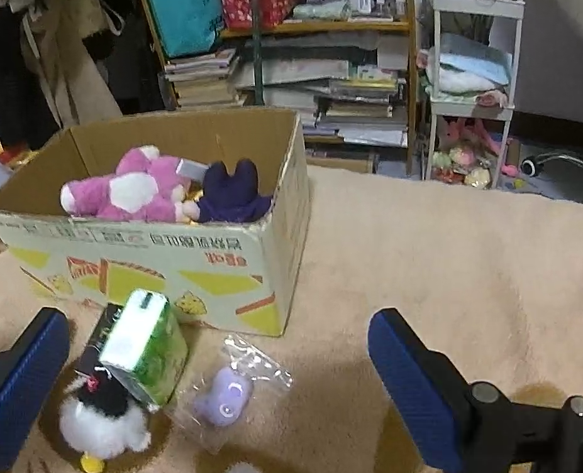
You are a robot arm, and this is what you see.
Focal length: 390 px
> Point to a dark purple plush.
column 234, row 190
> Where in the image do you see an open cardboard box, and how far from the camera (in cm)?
column 158, row 255, 23.5 cm
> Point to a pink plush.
column 127, row 190
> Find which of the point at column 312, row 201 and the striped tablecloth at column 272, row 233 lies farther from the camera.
not in view
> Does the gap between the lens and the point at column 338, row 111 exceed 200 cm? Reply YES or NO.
NO
